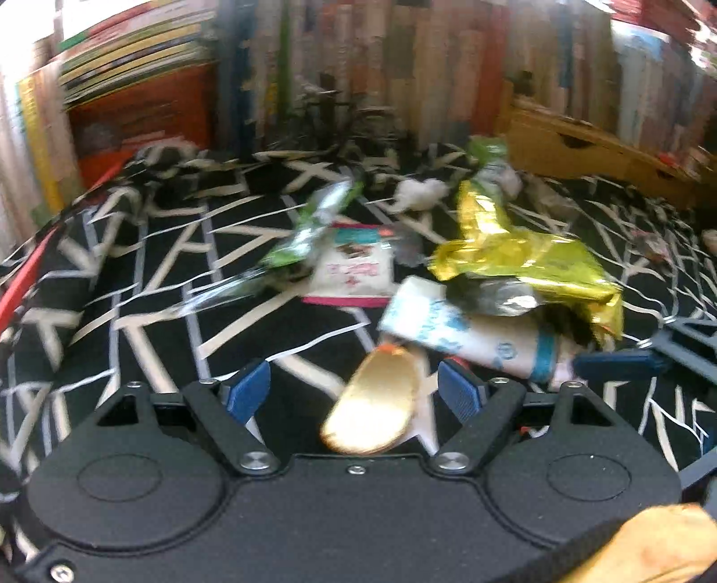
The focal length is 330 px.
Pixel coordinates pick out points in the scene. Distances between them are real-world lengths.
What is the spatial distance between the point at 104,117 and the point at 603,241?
65.5 centimetres

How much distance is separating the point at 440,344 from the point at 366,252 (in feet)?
0.306

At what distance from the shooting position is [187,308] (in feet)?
0.733

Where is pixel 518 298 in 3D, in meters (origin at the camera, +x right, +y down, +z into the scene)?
(0.099, 0.009, 0.188)

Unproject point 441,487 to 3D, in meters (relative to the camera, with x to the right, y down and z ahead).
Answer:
(0.015, 0.037, 0.052)

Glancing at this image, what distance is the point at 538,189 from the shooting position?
0.344 meters

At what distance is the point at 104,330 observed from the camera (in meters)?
0.201

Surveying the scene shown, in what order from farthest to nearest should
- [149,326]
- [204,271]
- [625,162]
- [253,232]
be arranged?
[625,162] → [253,232] → [204,271] → [149,326]

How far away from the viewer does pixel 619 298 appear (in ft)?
0.574

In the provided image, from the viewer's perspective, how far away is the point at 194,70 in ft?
0.988

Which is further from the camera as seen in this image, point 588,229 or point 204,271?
point 588,229

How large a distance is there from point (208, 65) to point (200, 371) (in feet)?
1.129

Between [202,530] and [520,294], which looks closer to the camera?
[202,530]

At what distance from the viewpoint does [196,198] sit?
13.06 inches

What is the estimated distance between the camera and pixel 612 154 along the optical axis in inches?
14.91

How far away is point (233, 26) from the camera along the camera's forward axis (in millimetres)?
281

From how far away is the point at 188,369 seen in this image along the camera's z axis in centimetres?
19.0

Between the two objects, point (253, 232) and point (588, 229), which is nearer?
point (253, 232)

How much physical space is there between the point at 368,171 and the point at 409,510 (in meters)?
0.336

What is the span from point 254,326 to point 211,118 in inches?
11.90

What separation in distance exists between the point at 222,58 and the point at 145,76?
0.330ft

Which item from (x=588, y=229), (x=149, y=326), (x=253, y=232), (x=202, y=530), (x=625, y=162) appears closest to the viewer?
(x=202, y=530)

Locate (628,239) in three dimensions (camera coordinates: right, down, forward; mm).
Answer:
(356, -57, 327)
